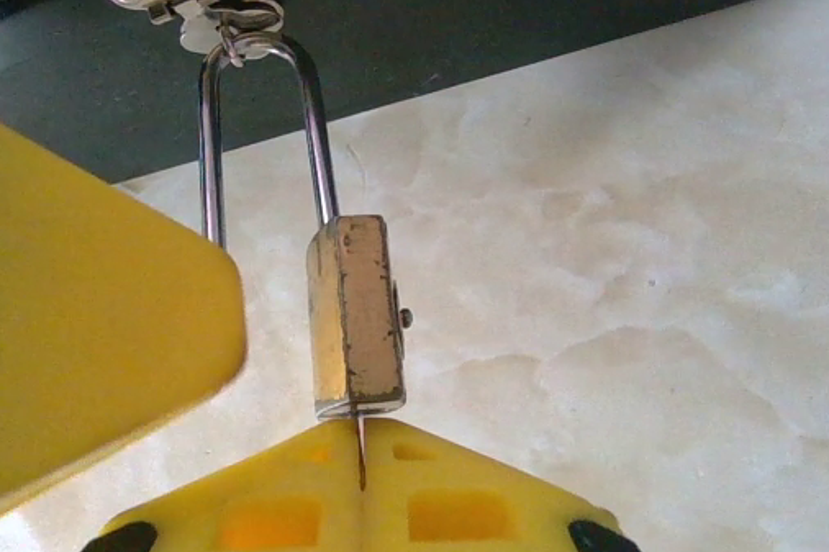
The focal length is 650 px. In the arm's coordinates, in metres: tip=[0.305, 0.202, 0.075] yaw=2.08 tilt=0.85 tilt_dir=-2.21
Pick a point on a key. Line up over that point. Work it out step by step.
Key: at (361, 446)
Spot straight below the gripper: (358, 453)
Offset right in the image ≈ 0.006 m
Offset up in the image ≈ 0.001 m
Image right, in the arm's axes = (cos(yaw), sin(yaw)) = (cos(2.08), sin(2.08)) = (-0.487, 0.873)
Image up, in the arm's axes = (-sin(yaw), cos(yaw)) = (-0.873, -0.487)
Move = offset right × image right + offset up × image up = 0.006 × (-0.487, 0.873) + 0.001 × (-0.873, -0.487) = (-0.004, 0.005) m
Target = tip + move = (0.305, 0.202) + (-0.004, 0.005) = (0.301, 0.207) m
Length of the move = √((-0.004)² + 0.005²) = 0.006 m
Already lined up (within 0.02 m)? 0.006 < 0.02, so yes
